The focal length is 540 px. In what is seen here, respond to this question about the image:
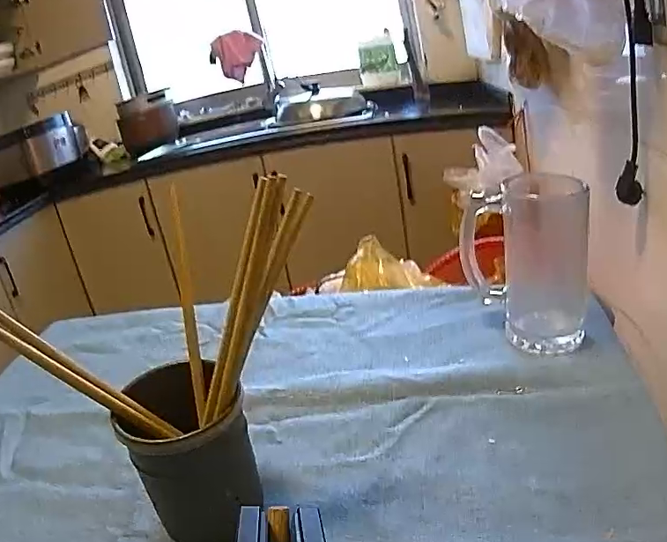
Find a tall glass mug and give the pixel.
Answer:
(544,267)

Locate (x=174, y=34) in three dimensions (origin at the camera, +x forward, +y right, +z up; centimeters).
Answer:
(201.2, -60.6, 99.7)

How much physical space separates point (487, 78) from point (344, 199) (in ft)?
2.118

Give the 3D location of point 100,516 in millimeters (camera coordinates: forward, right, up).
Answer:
(342, -171, -177)

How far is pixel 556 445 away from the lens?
0.358 m

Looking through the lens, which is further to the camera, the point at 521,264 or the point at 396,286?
the point at 396,286

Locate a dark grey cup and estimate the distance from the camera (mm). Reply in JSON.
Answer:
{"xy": [200, 478], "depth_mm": 288}

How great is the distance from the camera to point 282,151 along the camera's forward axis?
149.2 centimetres

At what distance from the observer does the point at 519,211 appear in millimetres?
438

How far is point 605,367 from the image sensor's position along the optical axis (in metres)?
0.434

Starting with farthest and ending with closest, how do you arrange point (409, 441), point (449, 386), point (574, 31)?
point (574, 31) > point (449, 386) > point (409, 441)

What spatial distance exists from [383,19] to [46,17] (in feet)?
4.381

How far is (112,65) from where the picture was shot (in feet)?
6.357

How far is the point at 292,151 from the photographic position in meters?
1.488

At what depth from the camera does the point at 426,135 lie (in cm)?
142.6

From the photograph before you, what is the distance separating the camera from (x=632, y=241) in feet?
2.198

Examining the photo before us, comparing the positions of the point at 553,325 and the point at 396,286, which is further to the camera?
the point at 396,286

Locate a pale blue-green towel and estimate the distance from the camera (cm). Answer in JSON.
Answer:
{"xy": [500, 478], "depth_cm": 33.8}

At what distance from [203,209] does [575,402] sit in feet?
4.419

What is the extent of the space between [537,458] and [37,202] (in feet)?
5.358
